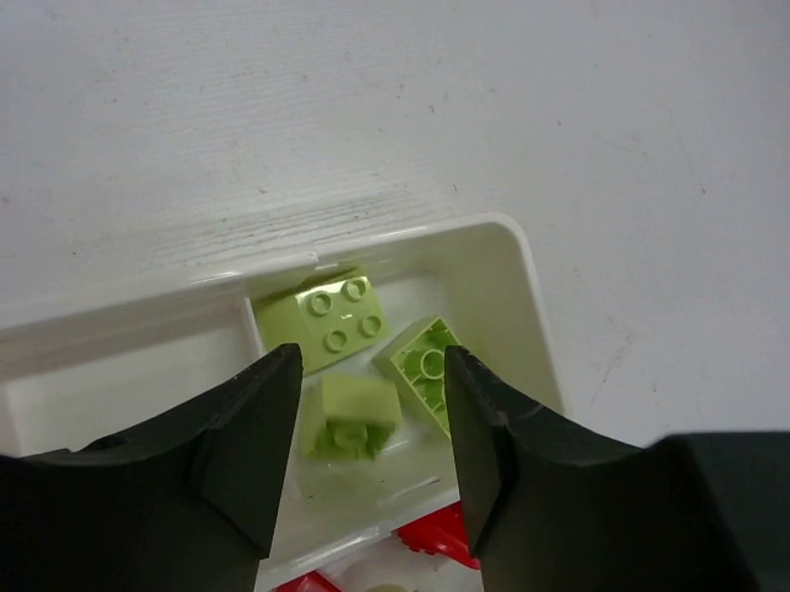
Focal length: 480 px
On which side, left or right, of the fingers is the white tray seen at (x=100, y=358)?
left

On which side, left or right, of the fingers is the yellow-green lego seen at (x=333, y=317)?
left

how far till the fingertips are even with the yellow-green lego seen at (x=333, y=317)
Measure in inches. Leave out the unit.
1.5

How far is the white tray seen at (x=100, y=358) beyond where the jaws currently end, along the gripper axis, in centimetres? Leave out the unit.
1.7

